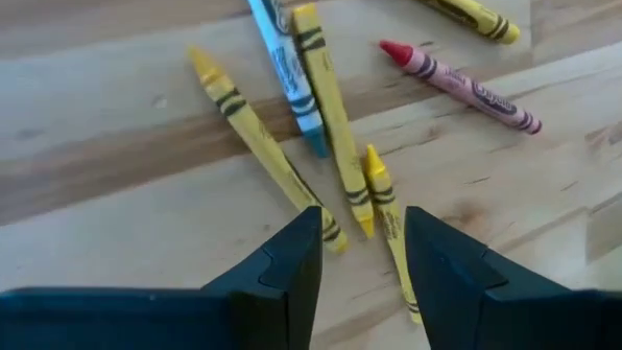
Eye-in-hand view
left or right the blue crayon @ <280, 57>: left
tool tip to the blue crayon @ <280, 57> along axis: 2 centimeters
